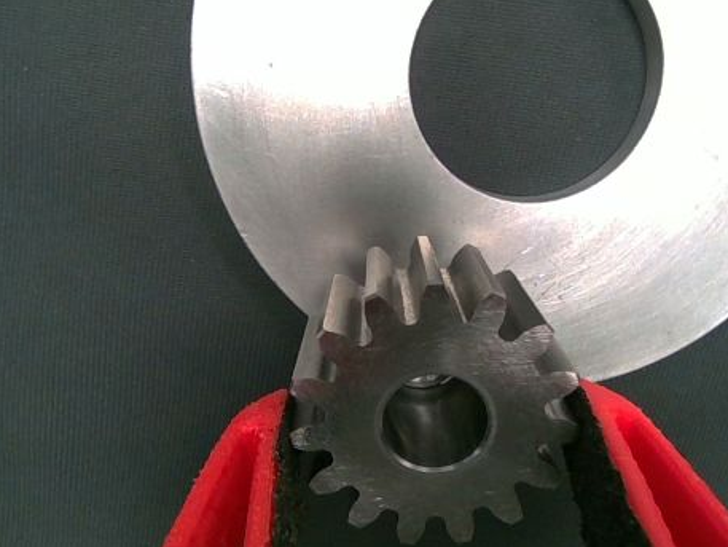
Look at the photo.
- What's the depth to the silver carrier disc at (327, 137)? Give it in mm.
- 123 millimeters
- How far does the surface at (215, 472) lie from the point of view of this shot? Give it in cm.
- 7.6 centimeters
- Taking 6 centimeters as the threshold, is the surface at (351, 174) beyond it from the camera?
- yes
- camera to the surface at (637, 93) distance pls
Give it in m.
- 0.125 meters
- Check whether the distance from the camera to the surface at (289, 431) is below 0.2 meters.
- yes
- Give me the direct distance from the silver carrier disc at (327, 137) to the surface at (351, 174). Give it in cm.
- 0.9 centimeters
